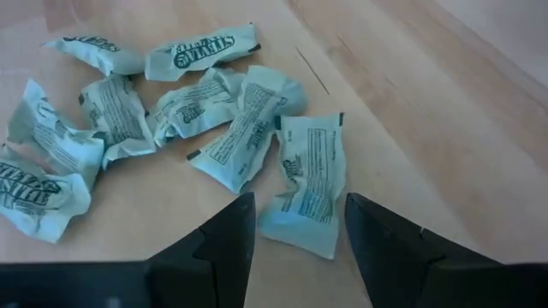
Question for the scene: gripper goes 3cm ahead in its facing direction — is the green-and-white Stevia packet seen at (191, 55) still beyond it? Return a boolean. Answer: true
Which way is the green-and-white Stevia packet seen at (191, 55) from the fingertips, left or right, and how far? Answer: 54mm left
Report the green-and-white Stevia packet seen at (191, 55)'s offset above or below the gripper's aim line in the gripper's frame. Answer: 56mm up
